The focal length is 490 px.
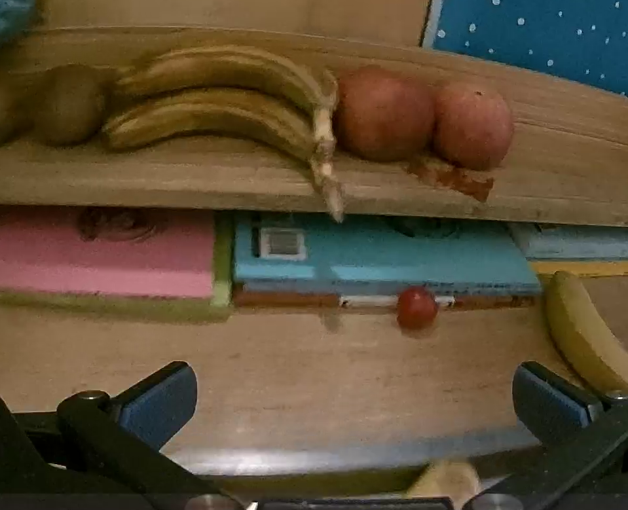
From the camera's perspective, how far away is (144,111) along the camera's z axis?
285 mm

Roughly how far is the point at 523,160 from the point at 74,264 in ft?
1.125

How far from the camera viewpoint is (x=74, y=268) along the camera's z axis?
0.900 feet

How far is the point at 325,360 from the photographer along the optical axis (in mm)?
271

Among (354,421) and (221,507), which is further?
(354,421)

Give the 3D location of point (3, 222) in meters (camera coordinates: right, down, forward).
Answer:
(-0.215, -0.022, 0.289)

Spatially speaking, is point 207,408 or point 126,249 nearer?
point 207,408

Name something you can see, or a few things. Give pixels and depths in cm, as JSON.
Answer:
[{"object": "wooden shelf", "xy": [244, 181], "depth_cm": 28.5}, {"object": "small red fruit", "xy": [415, 307], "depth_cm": 29.3}, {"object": "metal tray", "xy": [323, 459], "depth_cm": 20.5}]

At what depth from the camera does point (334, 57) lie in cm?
32.5

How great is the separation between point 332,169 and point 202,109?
9.6cm

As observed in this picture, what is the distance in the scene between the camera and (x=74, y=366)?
0.236 m

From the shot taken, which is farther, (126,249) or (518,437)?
(126,249)

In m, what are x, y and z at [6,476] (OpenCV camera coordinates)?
(-0.050, 0.035, 0.061)

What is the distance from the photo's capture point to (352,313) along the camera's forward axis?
305 mm

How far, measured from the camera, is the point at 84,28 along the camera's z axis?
0.293 metres

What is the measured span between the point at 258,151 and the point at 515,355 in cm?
21.1

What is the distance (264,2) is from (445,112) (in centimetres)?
15.5

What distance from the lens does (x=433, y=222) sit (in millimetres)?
361
